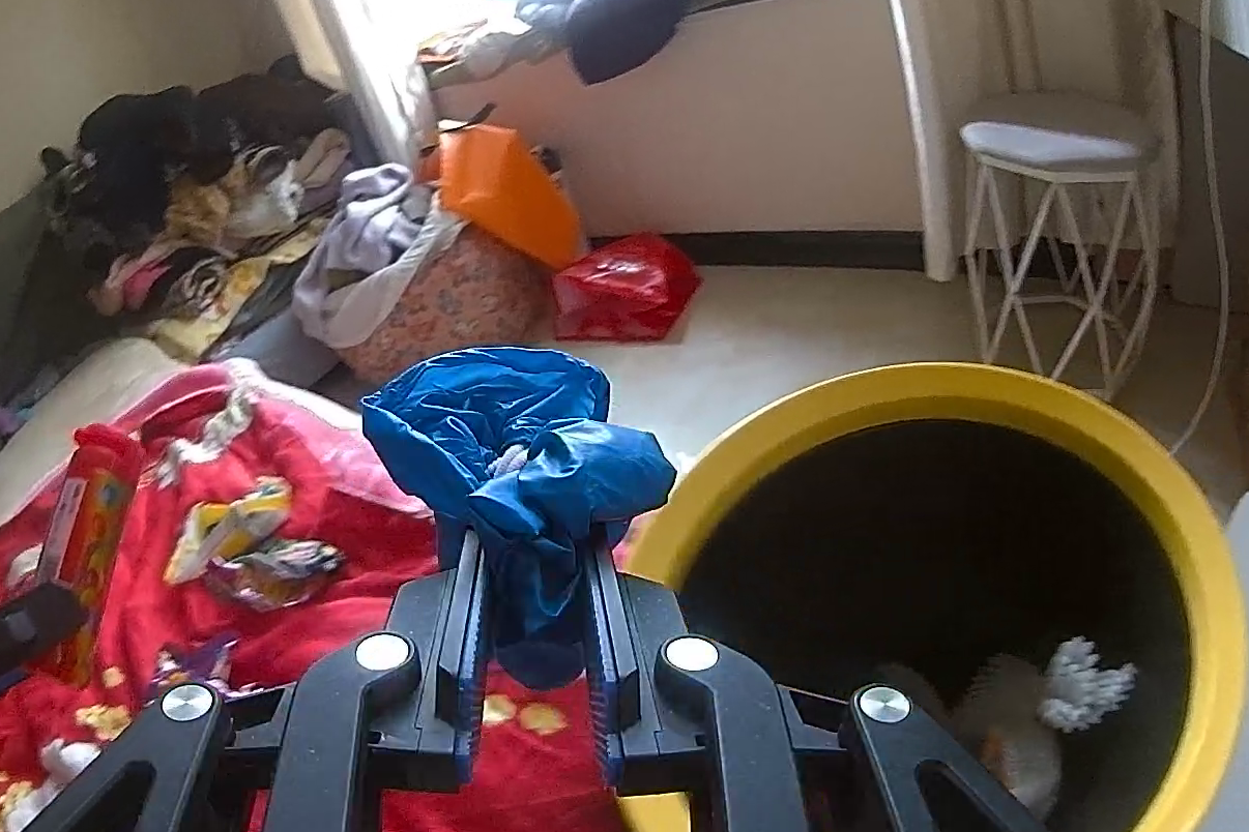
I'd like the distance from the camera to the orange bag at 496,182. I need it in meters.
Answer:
Around 1.46 m.
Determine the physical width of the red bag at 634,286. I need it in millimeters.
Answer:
Best guess: 360 mm.
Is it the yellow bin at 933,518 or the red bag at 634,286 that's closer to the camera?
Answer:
Looks like the yellow bin.
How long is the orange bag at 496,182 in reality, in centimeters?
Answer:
Roughly 41 cm.
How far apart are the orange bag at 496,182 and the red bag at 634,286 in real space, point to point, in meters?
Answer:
My estimate is 0.41 m.
